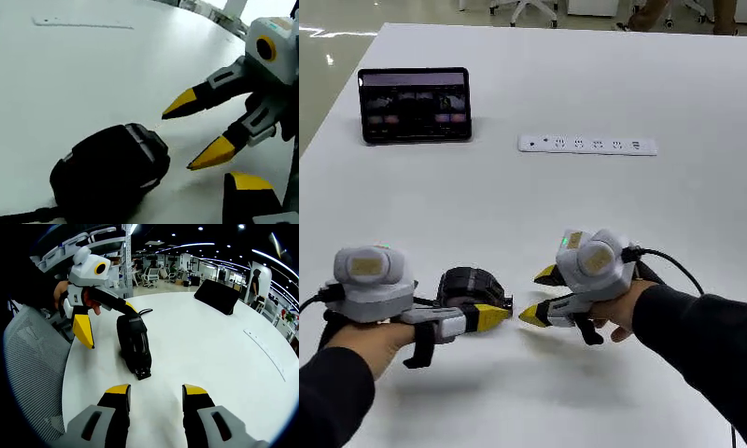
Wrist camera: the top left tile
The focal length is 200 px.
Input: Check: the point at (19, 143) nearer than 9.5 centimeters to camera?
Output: no
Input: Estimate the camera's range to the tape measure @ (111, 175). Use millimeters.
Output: 115 millimeters or so.
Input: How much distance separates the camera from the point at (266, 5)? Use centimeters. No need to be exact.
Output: Depth: 408 centimeters.
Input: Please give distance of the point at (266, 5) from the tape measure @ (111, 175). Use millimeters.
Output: Straight line: 5755 millimeters.
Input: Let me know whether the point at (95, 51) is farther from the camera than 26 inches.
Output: no
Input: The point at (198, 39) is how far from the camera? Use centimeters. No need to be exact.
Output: It's about 74 centimeters away.
